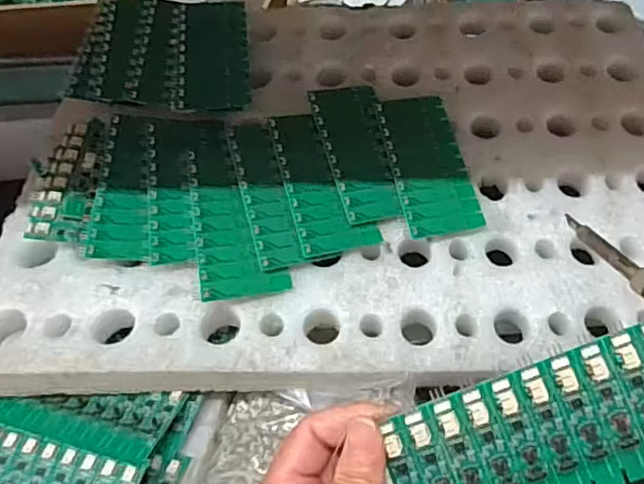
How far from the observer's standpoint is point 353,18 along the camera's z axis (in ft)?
1.918

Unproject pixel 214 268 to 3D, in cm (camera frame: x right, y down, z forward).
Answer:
(-7.3, 1.6, 45.5)

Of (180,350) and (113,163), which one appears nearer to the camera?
(180,350)

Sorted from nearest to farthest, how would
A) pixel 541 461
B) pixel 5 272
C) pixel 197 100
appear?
pixel 541 461, pixel 5 272, pixel 197 100

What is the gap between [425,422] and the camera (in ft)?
0.904

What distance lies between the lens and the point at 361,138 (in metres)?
0.506

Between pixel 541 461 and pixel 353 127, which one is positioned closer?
pixel 541 461

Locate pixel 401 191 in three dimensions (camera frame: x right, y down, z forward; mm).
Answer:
(67, -42, 479)

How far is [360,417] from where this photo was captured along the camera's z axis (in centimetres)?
28.0

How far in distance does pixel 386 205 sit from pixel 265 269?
10.5 cm

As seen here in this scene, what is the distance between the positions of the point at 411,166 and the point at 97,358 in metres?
0.263

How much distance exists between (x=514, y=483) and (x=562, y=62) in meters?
0.412

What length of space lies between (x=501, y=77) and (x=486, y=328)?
24.7 cm

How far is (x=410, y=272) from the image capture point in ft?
1.517

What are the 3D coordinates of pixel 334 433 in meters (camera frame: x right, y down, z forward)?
(0.008, 0.085, 0.287)

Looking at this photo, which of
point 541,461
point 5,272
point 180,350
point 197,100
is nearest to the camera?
point 541,461

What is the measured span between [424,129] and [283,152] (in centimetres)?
12.2

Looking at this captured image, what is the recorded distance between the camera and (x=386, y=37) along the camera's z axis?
1.868 ft

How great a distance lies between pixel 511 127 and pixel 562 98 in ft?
0.202

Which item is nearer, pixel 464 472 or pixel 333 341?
pixel 464 472

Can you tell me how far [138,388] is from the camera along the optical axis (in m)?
0.437

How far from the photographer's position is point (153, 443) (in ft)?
1.438

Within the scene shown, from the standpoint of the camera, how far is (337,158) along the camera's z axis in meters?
0.496
